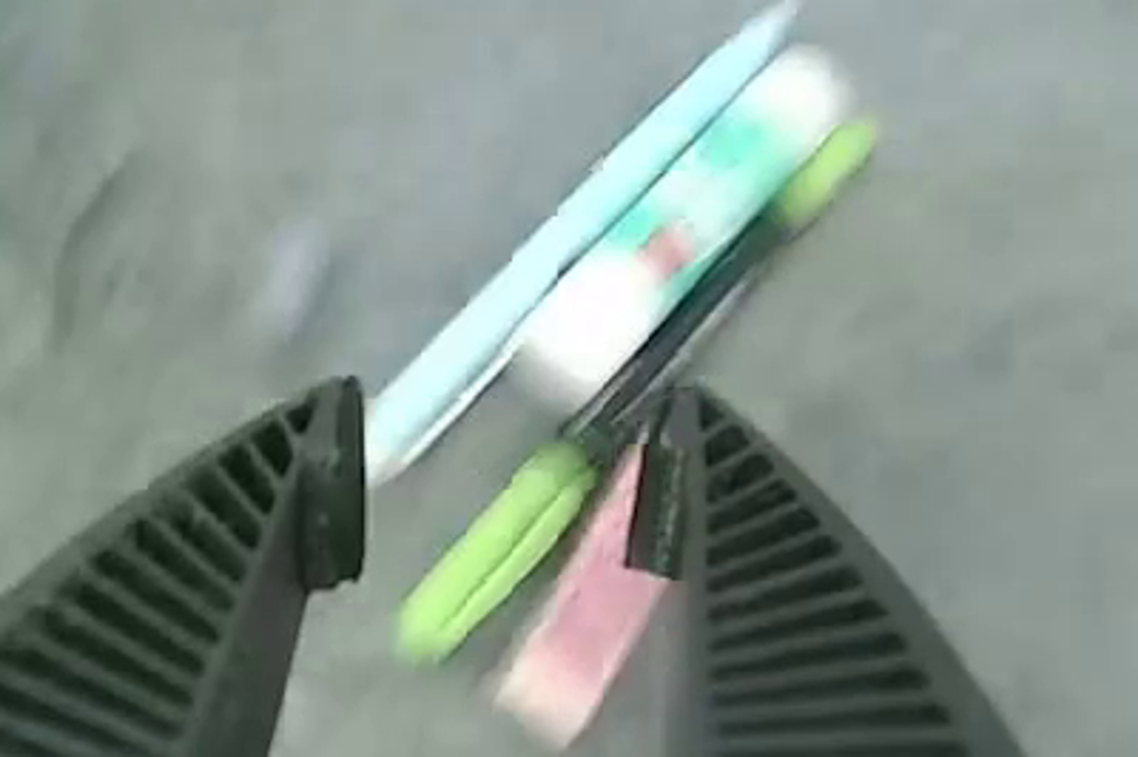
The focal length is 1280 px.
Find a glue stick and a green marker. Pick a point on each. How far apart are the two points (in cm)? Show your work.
Glue stick: pixel (695, 220), depth ≈ 24.7 cm
Green marker: pixel (493, 573), depth ≈ 22.8 cm
Offset in the image plane ≈ 7.4 cm
Depth offset = 24.7 - 22.8 = 1.9 cm
Straight-line distance = sqrt(offset in the image plane^2 + depth offset^2) = sqrt(7.4^2 + 1.9^2) = 7.6 cm
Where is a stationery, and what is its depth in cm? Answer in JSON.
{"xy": [652, 274], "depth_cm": 24.1}
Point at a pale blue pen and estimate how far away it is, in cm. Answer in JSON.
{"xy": [578, 231], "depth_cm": 25.0}
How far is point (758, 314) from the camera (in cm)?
26.0
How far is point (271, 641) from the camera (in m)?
0.11
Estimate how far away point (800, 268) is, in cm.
26.5
